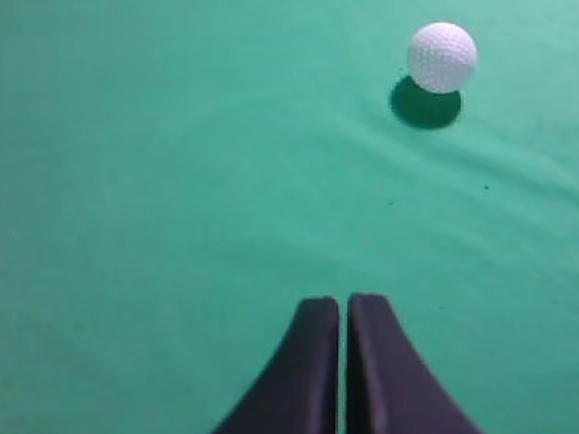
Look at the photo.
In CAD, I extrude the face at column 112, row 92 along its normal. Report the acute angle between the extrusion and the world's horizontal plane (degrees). 90
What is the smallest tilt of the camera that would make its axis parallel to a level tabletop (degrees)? 53
